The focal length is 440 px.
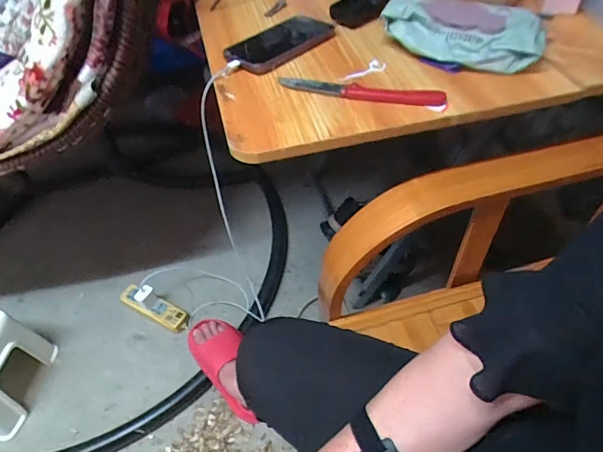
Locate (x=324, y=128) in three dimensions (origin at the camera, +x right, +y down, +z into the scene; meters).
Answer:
(0.026, -0.110, 0.490)

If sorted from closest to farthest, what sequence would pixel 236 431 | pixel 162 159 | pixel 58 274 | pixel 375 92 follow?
pixel 375 92 < pixel 236 431 < pixel 58 274 < pixel 162 159

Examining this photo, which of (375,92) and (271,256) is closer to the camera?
(375,92)

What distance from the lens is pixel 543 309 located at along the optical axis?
34.2 centimetres

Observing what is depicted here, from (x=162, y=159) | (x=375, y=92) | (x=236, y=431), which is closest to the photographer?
(x=375, y=92)

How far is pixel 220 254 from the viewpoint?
1166 mm

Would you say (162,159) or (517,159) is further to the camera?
(162,159)

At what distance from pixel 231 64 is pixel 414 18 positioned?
9.67 inches

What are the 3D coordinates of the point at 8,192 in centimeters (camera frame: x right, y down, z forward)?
(-93.3, -10.6, 138.7)

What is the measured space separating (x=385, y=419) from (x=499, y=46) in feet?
1.47

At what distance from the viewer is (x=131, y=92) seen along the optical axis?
155.9 cm

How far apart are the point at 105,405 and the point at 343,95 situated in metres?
0.86

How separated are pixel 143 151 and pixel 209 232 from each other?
1.685 ft

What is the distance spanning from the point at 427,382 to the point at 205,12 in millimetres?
657

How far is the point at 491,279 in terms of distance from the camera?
0.39 meters

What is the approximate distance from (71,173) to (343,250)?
117.4 centimetres

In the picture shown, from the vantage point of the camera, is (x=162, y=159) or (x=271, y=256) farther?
(x=162, y=159)

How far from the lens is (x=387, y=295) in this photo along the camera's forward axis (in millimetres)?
1088

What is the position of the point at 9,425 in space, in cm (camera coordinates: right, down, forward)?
(-61.6, 42.1, 91.8)

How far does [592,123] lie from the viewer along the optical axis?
108.2cm

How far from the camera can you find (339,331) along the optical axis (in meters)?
0.55

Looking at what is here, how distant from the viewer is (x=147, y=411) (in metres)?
0.94

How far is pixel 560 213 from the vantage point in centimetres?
109.5
